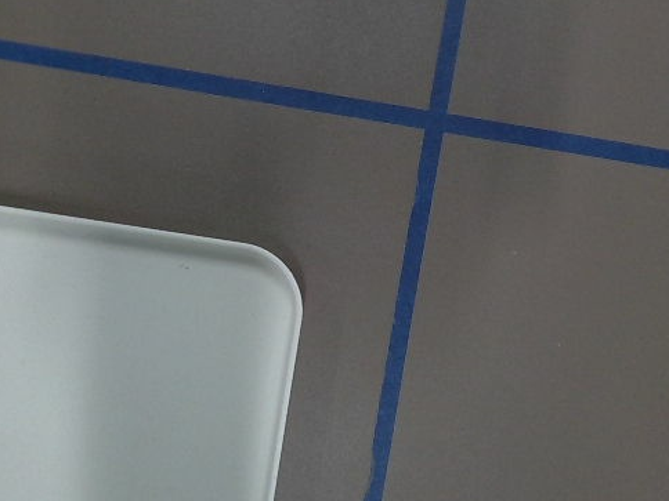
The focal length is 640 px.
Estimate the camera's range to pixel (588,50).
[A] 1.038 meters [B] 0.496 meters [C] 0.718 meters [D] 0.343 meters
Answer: [D]
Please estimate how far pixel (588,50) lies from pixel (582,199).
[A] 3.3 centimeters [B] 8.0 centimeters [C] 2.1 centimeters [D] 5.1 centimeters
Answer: [B]
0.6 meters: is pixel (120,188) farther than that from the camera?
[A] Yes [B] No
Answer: [B]
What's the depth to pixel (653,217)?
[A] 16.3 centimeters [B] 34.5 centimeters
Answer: [B]
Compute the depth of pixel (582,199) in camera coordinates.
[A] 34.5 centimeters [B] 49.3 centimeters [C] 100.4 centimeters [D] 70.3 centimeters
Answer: [A]
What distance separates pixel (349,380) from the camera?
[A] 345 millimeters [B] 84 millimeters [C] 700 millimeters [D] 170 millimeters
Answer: [A]
